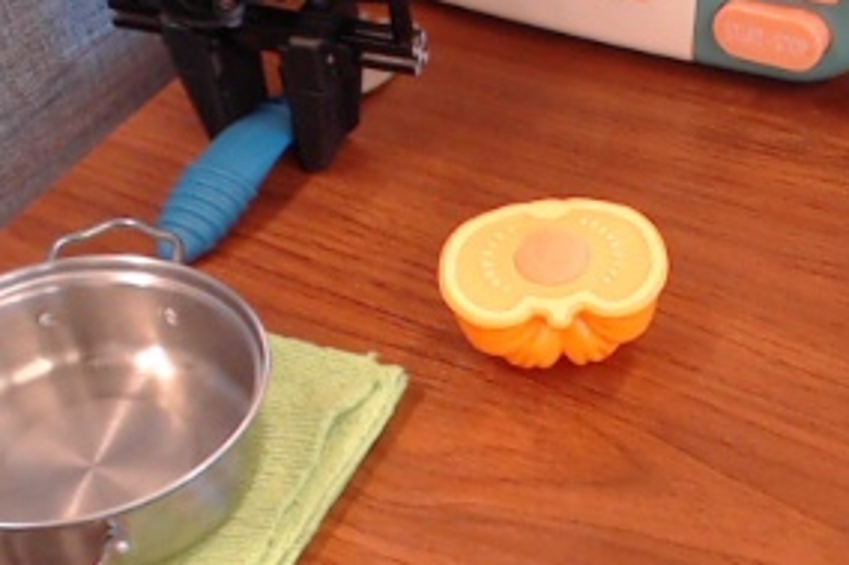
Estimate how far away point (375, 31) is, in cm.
54.7
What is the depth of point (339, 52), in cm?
54.6
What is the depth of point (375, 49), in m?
0.54
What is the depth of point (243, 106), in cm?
58.5
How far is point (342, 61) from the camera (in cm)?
54.9
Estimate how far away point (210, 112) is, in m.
0.57
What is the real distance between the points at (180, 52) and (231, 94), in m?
0.03
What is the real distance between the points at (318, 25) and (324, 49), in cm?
1.0
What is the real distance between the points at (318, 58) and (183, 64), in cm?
4.8
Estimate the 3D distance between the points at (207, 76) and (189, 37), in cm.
1.4
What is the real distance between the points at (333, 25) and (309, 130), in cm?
3.7
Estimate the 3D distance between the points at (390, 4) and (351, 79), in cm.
5.0
